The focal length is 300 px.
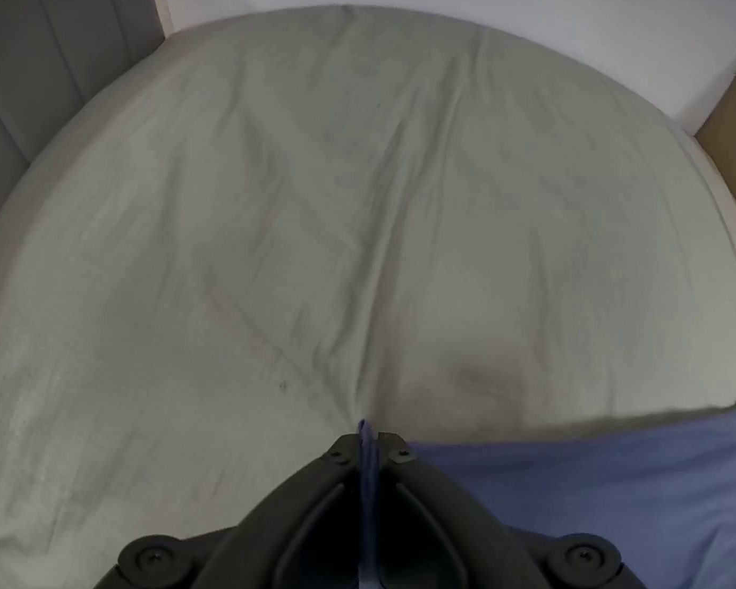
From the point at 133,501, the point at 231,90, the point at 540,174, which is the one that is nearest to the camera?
the point at 133,501

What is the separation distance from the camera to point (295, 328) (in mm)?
140

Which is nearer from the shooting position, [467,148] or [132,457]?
[132,457]

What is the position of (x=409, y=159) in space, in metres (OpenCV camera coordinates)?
(0.029, -0.094, 0.197)

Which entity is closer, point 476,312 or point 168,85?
point 476,312

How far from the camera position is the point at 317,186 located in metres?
0.181

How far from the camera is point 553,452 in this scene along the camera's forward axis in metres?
0.118

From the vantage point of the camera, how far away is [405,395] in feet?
0.425

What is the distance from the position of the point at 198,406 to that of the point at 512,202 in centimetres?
22.2

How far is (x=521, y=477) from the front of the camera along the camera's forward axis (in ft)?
0.381

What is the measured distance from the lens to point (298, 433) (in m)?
0.120

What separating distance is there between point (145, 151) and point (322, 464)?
287 mm

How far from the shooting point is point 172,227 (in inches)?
6.52

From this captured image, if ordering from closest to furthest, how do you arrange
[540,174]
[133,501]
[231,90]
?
1. [133,501]
2. [540,174]
3. [231,90]

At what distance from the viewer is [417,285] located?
0.505ft

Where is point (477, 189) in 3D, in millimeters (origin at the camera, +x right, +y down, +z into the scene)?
(73, -72, 189)

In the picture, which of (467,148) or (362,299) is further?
(467,148)

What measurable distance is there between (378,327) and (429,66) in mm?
323

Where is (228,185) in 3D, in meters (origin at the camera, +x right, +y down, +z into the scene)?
(-0.093, -0.074, 0.181)

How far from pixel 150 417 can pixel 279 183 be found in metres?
0.155

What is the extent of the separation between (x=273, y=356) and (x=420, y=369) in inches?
2.69

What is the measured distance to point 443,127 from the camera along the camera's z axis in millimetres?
220

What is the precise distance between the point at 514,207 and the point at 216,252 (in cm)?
18.9
